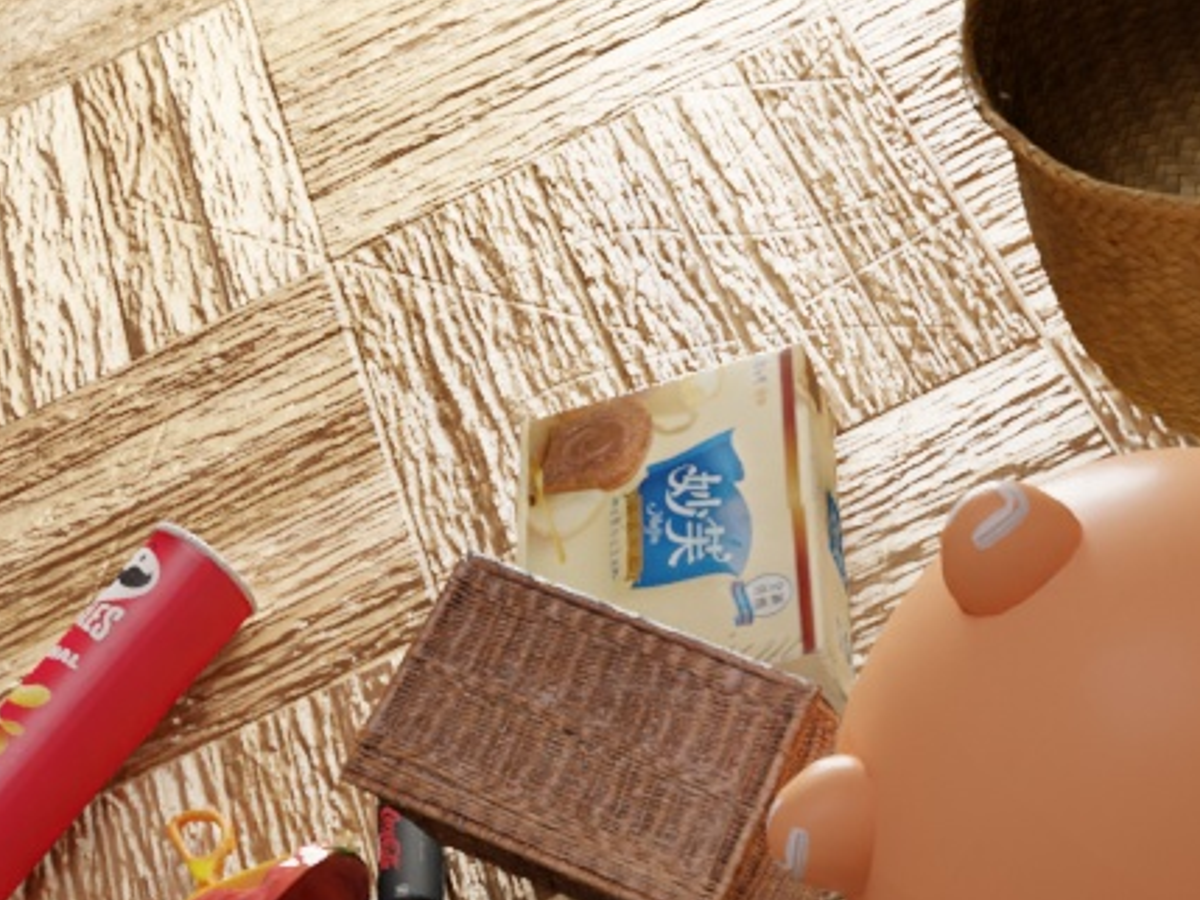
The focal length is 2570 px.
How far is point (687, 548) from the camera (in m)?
1.204
